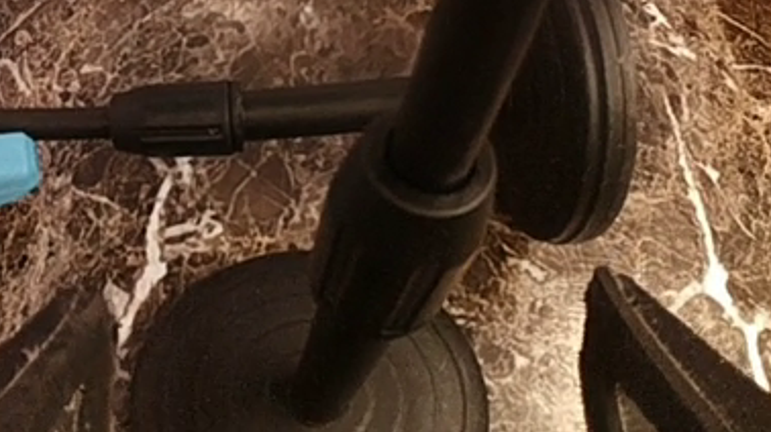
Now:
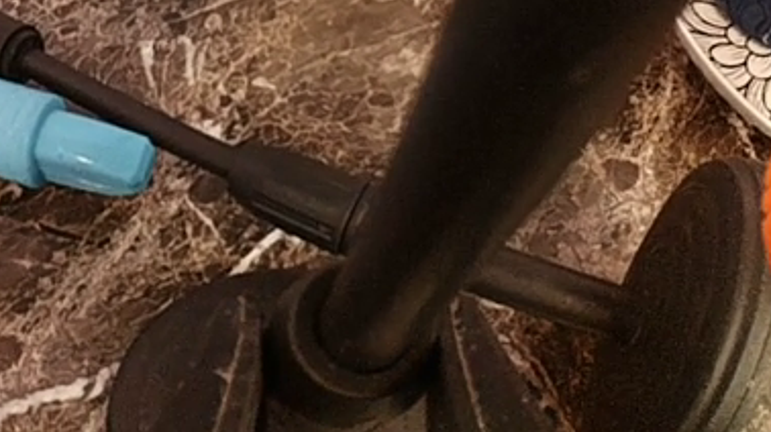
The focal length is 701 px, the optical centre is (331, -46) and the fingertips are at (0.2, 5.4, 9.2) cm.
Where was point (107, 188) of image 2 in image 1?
[11, 191]
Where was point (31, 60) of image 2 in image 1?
out of view
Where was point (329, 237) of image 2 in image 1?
[220, 136]
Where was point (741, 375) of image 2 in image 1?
[610, 57]
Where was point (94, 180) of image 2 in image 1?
out of view
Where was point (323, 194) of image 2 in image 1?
[199, 103]
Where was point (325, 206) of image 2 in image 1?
[205, 113]
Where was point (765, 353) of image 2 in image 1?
[618, 36]
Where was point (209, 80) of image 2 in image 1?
[42, 85]
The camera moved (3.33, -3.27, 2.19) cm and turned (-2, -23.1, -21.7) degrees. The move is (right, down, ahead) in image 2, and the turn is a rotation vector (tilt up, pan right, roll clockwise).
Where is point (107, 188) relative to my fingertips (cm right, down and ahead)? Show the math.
In image 1: (11, 191)
Lens distortion: too large to triangulate
Depth ~ 20.2 cm
Right of the camera ~ -7.0 cm
Down from the camera ~ 7.3 cm
From the fingertips = (right, down, depth) - fingertips = (-7.0, 7.3, 20.2) - (0.2, 5.4, 9.2) = (-7.2, 1.9, 11.0) cm
Between the fingers? no
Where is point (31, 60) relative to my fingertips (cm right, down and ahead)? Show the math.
In image 1: out of view, so can't triangulate
Depth ~ 23.1 cm
Right of the camera ~ -10.6 cm
Down from the camera ~ 3.7 cm
From the fingertips = (right, down, depth) - fingertips = (-10.6, 3.7, 23.1) - (0.2, 5.4, 9.2) = (-10.8, -1.7, 13.9) cm
Between the fingers? no
